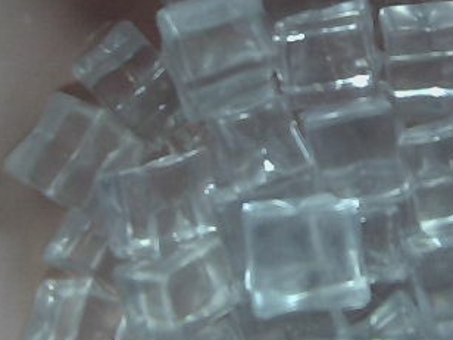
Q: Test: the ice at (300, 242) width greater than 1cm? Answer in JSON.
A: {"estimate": true}
